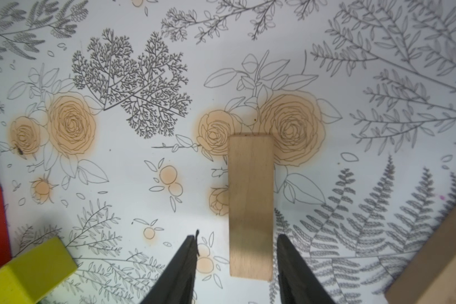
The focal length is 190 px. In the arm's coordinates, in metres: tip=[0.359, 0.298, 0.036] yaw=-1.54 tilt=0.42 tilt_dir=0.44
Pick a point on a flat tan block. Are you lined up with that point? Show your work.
Flat tan block: at (250, 201)
Going straight down, the gripper lands at: (238, 233)
Error right in the image: about 0.007 m
Error up in the image: about 0.018 m
Image right, in the arm's axes = (cos(yaw), sin(yaw)) = (cos(-1.54), sin(-1.54)) = (0.031, -1.000)
Image up, in the arm's axes = (-sin(yaw), cos(yaw)) = (1.000, 0.031)
Move = error right * image right + error up * image up = 0.007 * (0.031, -1.000) + 0.018 * (1.000, 0.031) = (0.018, -0.006) m
Goal = tip + move = (0.359, 0.298) + (0.018, -0.006) = (0.377, 0.292) m
Length of the move = sqrt(0.018^2 + (-0.006)^2) = 0.019 m
Lined up (within 0.02 m)? 0.019 < 0.02, so yes
